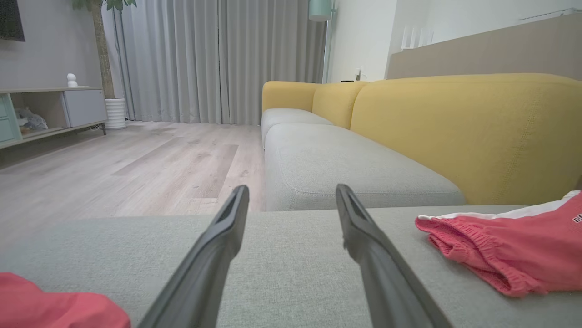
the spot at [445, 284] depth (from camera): 0.8 feet
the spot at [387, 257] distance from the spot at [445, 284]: 0.8 feet
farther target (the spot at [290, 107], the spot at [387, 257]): The spot at [290, 107]
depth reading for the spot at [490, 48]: 3.0 feet
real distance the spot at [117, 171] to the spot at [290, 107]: 6.1 feet
